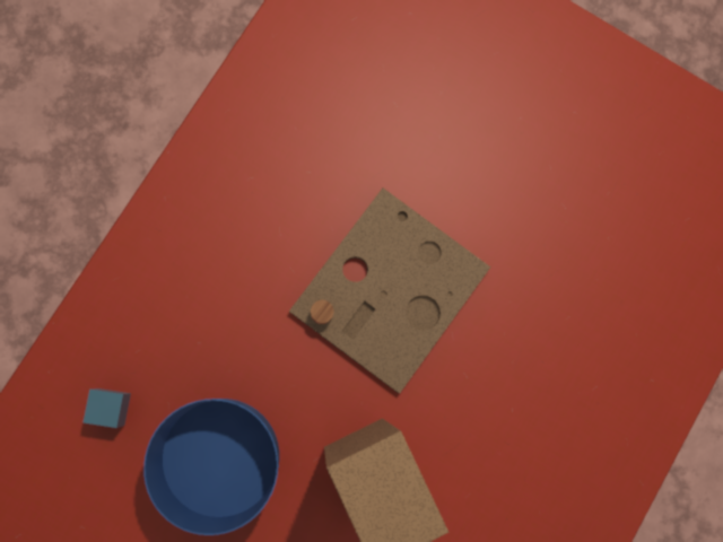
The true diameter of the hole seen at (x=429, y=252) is 28 millimetres.
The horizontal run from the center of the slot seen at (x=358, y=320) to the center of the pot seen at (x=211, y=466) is 220 millimetres.
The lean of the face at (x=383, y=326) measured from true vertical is 90°.
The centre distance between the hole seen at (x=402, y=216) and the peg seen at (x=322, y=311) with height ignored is 149 millimetres.
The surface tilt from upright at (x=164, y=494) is 2°.
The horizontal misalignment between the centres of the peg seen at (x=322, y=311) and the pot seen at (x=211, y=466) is 199 millimetres.
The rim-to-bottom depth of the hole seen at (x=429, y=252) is 6 millimetres.
